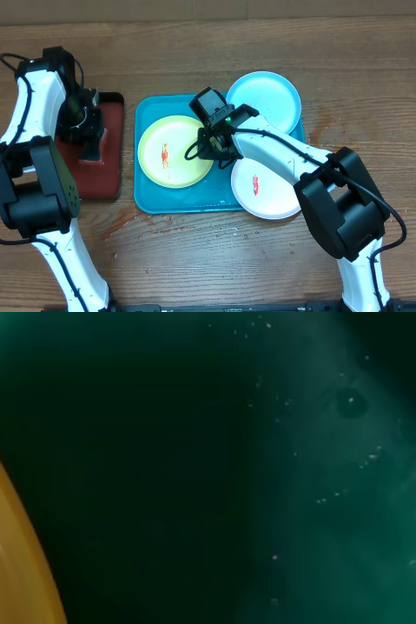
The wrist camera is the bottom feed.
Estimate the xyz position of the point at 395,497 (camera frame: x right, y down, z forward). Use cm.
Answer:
(2.7, 0.5, 9.6)

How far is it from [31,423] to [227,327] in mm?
34

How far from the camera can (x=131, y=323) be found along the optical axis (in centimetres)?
9.1

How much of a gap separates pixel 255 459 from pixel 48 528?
1.37 inches

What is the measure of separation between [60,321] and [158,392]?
0.019m

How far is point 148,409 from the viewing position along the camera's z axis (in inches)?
3.64

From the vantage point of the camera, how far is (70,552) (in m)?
0.095

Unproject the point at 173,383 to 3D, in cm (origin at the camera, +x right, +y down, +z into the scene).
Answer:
(-0.6, -1.3, 9.2)

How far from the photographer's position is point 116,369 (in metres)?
0.092

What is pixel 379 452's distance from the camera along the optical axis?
0.310 feet

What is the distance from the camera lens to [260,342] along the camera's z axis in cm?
9.2

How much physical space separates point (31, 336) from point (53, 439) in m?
0.017

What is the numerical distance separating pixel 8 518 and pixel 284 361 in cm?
4.8

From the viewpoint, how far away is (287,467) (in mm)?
94

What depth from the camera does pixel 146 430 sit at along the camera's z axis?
93 mm

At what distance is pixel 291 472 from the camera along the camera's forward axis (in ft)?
0.310

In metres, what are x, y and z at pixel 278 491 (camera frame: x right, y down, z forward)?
(0.010, 0.004, 0.095)

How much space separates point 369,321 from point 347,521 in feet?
0.096
